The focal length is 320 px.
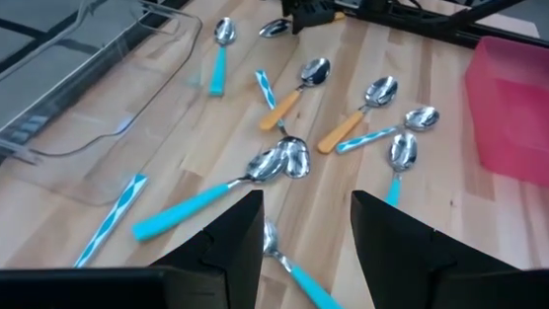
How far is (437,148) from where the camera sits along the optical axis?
0.453 meters

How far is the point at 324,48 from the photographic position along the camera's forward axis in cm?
57.9

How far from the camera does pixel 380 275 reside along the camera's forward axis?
0.271ft

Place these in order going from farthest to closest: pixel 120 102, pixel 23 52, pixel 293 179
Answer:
1. pixel 23 52
2. pixel 120 102
3. pixel 293 179

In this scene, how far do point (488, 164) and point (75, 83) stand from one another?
587mm

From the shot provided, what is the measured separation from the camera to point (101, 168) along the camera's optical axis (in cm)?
38.3

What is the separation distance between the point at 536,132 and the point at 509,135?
15.4 centimetres

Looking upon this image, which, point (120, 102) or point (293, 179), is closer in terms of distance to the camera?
point (293, 179)

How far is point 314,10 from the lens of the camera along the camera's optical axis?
0.500 m

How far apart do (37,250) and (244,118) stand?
27.8 cm

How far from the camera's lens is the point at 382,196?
395 millimetres

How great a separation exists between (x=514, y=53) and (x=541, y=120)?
12.5cm

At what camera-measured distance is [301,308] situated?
30.9 centimetres

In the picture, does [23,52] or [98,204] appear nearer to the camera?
[98,204]

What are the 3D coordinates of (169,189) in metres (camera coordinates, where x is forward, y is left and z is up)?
(0.376, 0.123, -0.040)

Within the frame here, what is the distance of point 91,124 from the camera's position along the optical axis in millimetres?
424

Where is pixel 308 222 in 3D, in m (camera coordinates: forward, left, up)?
(0.365, -0.039, -0.077)

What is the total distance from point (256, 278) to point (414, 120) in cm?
44.0

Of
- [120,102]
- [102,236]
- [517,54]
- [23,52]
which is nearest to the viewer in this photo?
[102,236]

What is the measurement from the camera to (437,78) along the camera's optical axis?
1.827 feet

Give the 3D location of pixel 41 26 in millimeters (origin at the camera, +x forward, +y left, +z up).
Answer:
(1926, 1411, 779)

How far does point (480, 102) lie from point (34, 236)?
0.605 m
